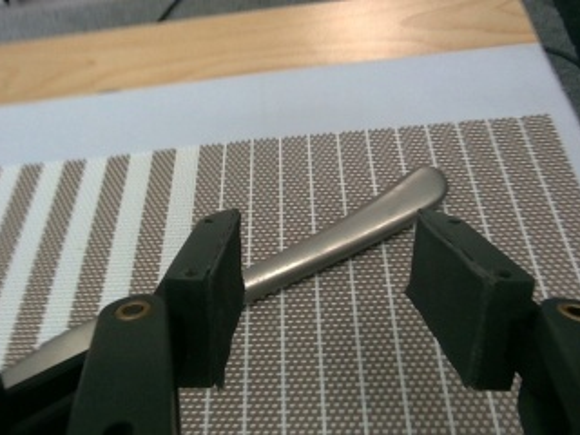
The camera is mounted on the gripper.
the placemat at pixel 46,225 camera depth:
17.5 centimeters
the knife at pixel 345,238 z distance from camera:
14.6 centimeters
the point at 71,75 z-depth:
25.6 centimeters
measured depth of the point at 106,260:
16.2 centimeters
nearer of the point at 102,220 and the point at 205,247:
the point at 205,247
